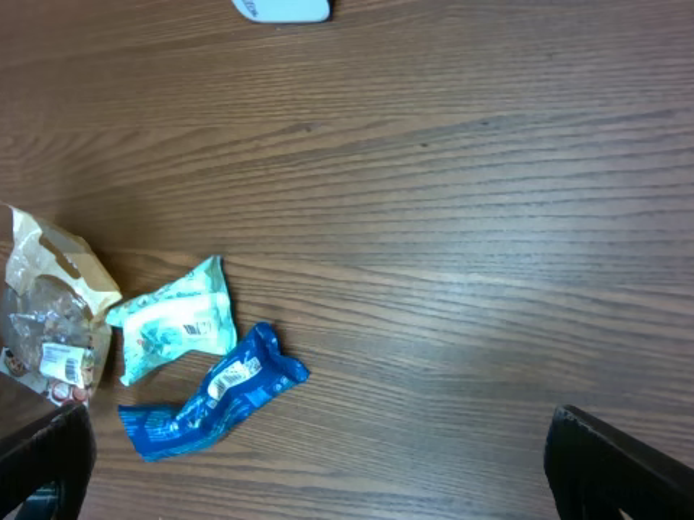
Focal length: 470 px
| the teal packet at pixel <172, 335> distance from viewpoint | 389 millimeters |
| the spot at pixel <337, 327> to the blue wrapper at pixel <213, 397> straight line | 113 millimeters |
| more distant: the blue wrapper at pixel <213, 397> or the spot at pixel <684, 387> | The blue wrapper at pixel <213, 397> |
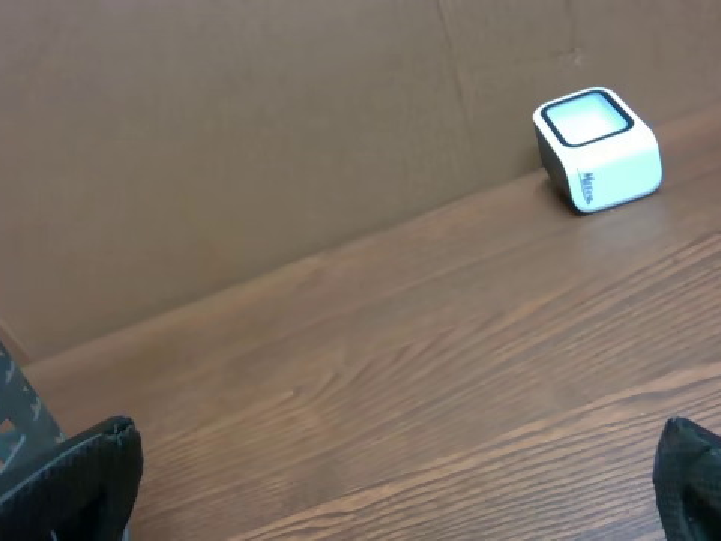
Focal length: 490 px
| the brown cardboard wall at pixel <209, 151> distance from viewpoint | 587 millimeters |
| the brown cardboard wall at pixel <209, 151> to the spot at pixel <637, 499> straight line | 583 millimeters |
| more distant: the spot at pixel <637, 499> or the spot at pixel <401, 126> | The spot at pixel <401, 126> |
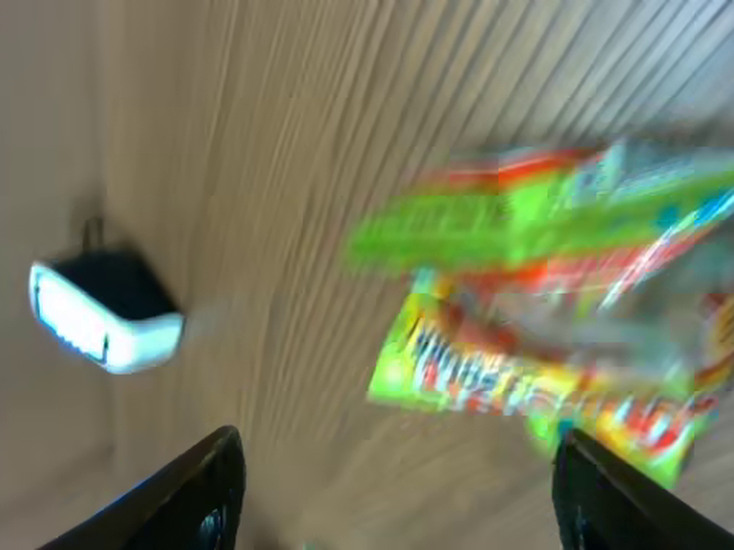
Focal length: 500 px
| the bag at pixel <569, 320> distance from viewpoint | 161 millimeters |
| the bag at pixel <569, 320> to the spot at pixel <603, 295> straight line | 14 millimeters |
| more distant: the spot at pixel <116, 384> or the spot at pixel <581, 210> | The spot at pixel <116, 384> |
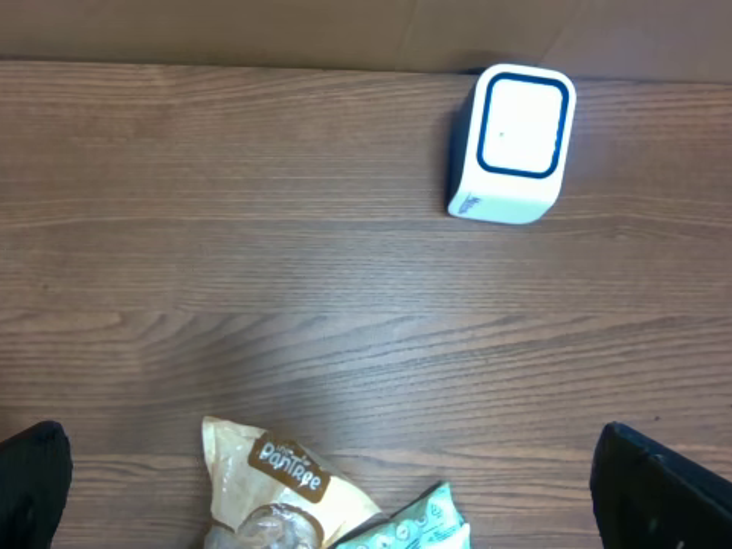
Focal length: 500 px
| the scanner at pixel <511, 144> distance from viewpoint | 440 millimeters |
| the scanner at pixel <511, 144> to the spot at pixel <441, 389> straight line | 227 millimeters |
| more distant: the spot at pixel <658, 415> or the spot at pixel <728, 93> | The spot at pixel <728, 93> |
